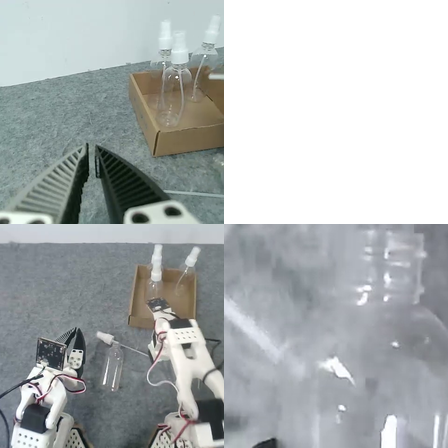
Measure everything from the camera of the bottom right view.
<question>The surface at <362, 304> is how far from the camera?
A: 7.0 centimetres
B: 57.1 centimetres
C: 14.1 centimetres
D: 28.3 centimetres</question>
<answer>C</answer>
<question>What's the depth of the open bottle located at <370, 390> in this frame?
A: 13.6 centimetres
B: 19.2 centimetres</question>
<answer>A</answer>
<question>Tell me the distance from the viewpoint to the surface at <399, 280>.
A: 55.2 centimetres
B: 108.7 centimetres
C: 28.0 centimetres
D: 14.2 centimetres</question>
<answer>D</answer>
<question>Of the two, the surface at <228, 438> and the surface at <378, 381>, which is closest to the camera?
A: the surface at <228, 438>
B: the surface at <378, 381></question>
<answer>B</answer>
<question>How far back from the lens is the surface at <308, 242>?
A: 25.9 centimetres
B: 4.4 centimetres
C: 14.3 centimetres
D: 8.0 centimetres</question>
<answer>C</answer>
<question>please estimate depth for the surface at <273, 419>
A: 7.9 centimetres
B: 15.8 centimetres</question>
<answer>B</answer>
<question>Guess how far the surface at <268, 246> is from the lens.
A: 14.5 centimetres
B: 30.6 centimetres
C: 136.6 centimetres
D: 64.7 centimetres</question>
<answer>A</answer>
